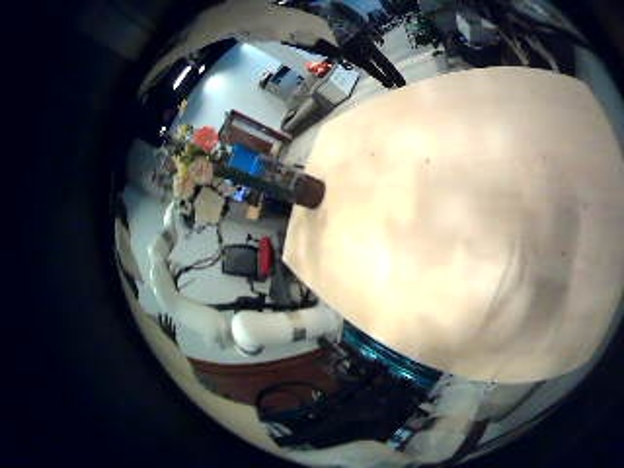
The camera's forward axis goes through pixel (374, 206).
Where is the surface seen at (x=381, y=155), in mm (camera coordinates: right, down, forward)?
(19, -145, 401)

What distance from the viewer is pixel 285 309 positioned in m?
0.474

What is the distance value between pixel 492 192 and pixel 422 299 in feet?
0.773

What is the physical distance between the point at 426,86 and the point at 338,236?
54.3cm

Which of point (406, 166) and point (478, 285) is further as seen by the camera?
point (406, 166)

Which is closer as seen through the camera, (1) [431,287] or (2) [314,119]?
(1) [431,287]

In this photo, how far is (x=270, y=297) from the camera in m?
1.176

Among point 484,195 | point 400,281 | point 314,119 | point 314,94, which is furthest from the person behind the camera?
point 314,119

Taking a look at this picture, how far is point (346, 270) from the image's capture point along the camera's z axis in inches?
14.60

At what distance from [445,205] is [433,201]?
2.5 centimetres

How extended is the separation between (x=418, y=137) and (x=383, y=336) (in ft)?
1.576

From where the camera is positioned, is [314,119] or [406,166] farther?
[314,119]

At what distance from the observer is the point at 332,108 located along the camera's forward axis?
261.2cm

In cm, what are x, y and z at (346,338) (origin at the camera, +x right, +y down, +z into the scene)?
(-9.1, 42.6, 36.2)

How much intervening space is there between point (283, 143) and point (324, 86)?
252.9 cm

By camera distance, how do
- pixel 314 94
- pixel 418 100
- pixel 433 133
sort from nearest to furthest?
pixel 433 133 < pixel 418 100 < pixel 314 94

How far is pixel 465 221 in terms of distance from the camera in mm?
235

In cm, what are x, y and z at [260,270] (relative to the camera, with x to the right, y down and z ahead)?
(-149.4, 83.8, 150.4)

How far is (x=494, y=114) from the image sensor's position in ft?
0.753

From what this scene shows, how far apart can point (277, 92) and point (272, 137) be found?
53.40 inches

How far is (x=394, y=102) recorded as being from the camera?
16.88 inches

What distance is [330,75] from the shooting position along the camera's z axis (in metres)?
2.027

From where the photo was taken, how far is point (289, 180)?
420 mm
